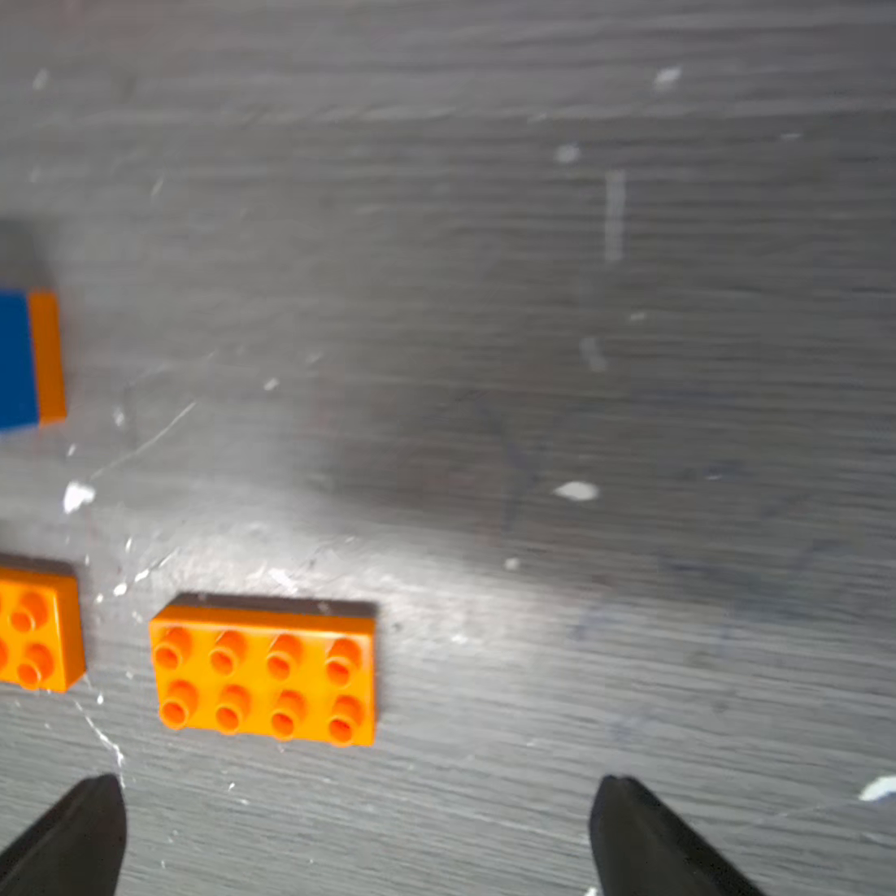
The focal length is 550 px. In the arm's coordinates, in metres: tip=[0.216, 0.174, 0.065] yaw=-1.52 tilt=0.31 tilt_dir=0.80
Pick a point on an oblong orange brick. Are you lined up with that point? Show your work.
Oblong orange brick: pixel (264, 672)
Spot straight below the gripper: (419, 640)
Error right in the picture: about -0.039 m
Error up in the picture: about -0.006 m
Picture right, in the arm's axes = (cos(yaw), sin(yaw)) = (cos(-1.52), sin(-1.52)) = (0.051, -0.999)
Picture up, in the arm's axes = (-sin(yaw), cos(yaw)) = (0.999, 0.051)
Move = error right * picture right + error up * picture up = -0.039 * (0.051, -0.999) + (-0.006) * (0.999, 0.051) = (-0.008, 0.039) m
New position = tip + move = (0.216, 0.174) + (-0.008, 0.039) = (0.208, 0.213) m
Length of the move = sqrt((-0.008)^2 + 0.039^2) = 0.040 m
Lined up (within 0.02 m)? 0.040 >= 0.02, so no
